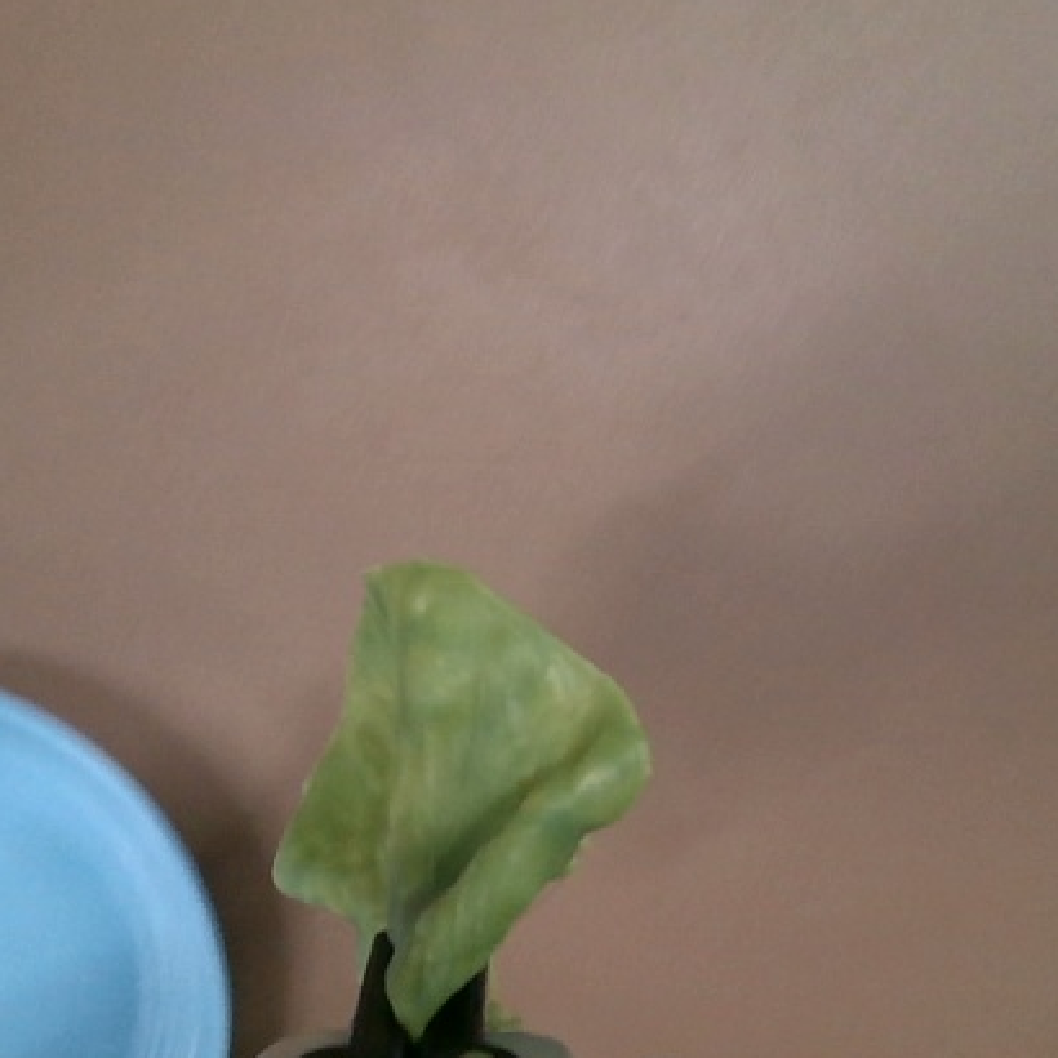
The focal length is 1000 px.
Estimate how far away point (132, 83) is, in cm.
27.8
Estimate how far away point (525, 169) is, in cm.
29.4
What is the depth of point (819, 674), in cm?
31.6
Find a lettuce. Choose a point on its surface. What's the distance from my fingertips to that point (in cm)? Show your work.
Where the fingertips would meet: pixel (430, 981), depth ≈ 16.4 cm
Lettuce: pixel (481, 749), depth ≈ 14.9 cm
Forward = object depth − fingertip depth = 14.9 − 16.4 = -1.5 cm
Right of the fingertips ≈ 0.9 cm
Down from the fingertips ≈ -4.0 cm
Total distance = √(forward² + right² + down²) = √((-1.5)² + 0.9² + (-4.0)²) = 4.4 cm
